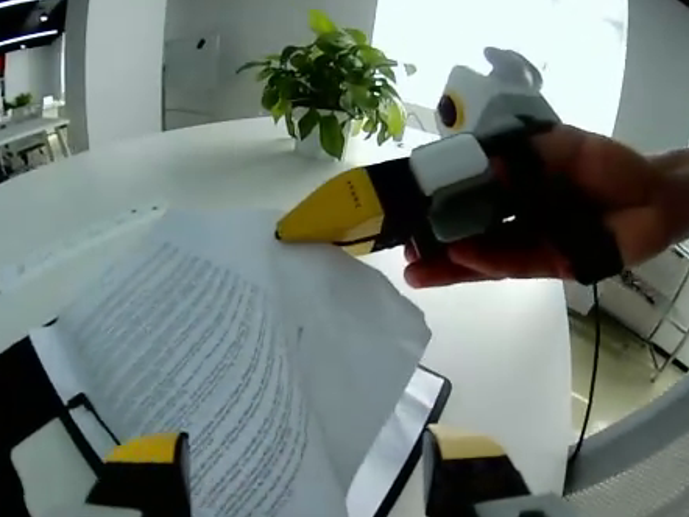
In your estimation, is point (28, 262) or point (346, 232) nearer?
point (346, 232)

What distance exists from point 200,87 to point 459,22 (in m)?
2.367

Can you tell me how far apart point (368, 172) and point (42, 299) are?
13.75 inches

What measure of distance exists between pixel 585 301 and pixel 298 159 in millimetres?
2169

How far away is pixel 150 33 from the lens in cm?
190.3

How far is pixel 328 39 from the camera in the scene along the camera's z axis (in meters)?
0.636

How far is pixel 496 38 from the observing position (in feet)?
5.614

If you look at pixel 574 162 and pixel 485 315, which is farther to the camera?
pixel 485 315

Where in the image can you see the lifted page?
(223, 377)

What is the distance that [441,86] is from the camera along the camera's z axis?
2.040 meters

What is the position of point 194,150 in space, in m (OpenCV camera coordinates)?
(-0.377, -0.286, 0.750)

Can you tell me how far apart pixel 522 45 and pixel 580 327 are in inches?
76.47

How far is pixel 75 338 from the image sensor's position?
198mm

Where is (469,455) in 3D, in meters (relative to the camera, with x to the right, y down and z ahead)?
(0.041, 0.059, 0.082)

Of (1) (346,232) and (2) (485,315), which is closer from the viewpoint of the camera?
(1) (346,232)

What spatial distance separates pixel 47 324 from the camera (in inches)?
8.08

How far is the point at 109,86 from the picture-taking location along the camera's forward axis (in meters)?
1.842

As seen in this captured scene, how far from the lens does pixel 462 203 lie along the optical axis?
0.127 meters
